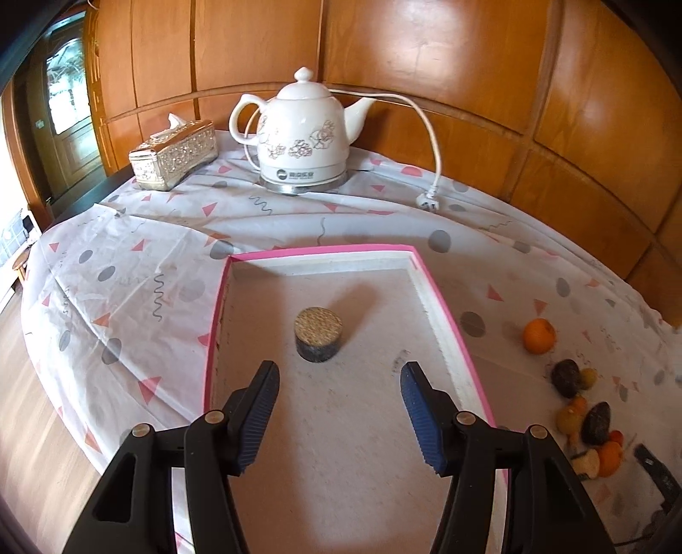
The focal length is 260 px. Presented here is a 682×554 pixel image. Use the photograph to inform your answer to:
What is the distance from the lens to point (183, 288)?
243mm

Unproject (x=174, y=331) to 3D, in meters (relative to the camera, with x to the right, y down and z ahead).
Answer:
(-0.153, 0.033, 0.207)

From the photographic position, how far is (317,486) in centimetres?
13.8

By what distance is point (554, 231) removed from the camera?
0.358 meters

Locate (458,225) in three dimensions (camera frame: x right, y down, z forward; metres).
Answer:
(0.152, -0.091, 0.303)

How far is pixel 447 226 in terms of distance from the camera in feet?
0.991

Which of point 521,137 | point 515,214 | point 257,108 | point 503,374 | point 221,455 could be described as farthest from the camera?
point 257,108

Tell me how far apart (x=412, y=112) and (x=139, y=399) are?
532mm

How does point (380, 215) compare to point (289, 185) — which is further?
point (289, 185)

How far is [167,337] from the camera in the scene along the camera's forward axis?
0.663 feet

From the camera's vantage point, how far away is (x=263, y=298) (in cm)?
23.5

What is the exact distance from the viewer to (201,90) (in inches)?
17.61

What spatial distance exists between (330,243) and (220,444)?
260 millimetres

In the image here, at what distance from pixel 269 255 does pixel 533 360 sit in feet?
0.962

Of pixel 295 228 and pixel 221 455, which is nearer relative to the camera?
pixel 221 455

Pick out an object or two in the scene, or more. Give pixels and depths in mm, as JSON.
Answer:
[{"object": "round orange", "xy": [539, 336], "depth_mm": 205}, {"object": "silver tissue box", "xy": [172, 154], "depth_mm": 363}, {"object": "white patterned tablecloth", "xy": [127, 255], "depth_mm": 275}, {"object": "white ceramic electric kettle", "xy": [304, 134], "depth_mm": 308}]

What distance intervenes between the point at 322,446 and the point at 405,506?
0.073 metres

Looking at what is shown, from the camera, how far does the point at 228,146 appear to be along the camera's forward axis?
1.639 ft
